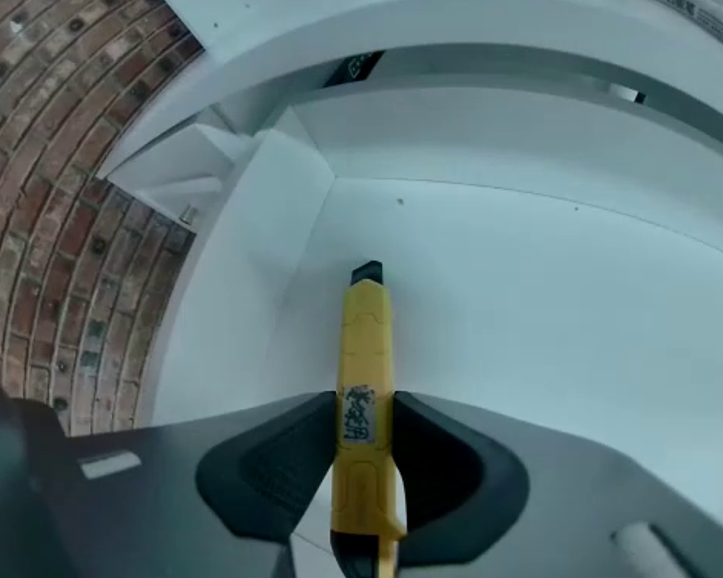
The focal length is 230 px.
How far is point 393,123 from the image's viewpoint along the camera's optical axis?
0.123m

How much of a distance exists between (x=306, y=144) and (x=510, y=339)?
189 mm

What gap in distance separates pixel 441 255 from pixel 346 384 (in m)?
0.098

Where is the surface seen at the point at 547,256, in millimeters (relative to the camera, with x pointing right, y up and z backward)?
(117, 19, -121)

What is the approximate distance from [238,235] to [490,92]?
6.24 inches

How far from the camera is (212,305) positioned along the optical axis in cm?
12.1

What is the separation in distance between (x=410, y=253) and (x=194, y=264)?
0.428 feet

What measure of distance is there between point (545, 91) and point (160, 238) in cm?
72.1

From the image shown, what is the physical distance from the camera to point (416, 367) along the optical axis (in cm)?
13.2

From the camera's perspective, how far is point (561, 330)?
108 mm

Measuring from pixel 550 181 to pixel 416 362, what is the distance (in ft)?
0.476

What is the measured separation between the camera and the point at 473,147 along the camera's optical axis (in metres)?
0.119

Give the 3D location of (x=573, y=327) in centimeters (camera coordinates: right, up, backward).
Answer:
(12.4, -2.4, -10.6)

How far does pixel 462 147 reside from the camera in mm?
122

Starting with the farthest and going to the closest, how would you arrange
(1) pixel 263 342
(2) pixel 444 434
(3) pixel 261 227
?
(1) pixel 263 342
(3) pixel 261 227
(2) pixel 444 434

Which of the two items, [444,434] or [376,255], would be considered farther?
[376,255]

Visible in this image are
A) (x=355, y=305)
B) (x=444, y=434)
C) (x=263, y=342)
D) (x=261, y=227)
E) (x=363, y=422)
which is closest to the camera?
(x=444, y=434)

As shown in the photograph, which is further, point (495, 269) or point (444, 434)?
point (495, 269)

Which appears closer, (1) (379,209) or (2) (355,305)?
(2) (355,305)

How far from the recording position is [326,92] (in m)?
0.121

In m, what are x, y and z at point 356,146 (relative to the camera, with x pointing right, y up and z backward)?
(-0.004, 0.103, -0.150)

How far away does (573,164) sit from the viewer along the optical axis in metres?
0.096

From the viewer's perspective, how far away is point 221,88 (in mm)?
77
